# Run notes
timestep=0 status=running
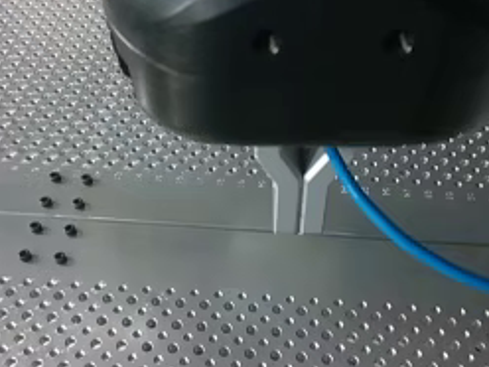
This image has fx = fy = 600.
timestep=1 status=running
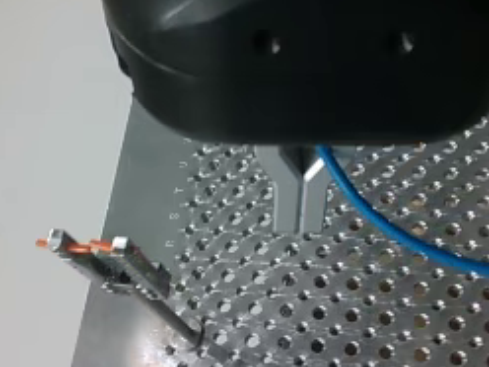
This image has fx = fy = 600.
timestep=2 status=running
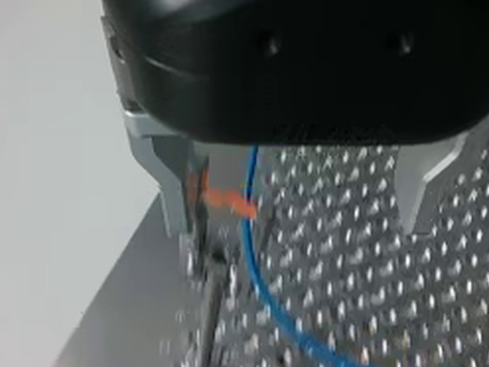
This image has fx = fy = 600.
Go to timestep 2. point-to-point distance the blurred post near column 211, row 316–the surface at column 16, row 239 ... 0.160 m.
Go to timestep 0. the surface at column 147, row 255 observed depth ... 0.521 m.
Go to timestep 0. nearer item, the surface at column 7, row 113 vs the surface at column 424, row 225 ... The surface at column 424, row 225.
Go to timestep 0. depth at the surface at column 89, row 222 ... 0.545 m.
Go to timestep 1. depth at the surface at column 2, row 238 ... 0.433 m.
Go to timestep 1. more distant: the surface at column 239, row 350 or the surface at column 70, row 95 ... The surface at column 70, row 95.
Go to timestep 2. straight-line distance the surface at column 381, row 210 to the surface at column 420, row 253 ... 0.038 m.
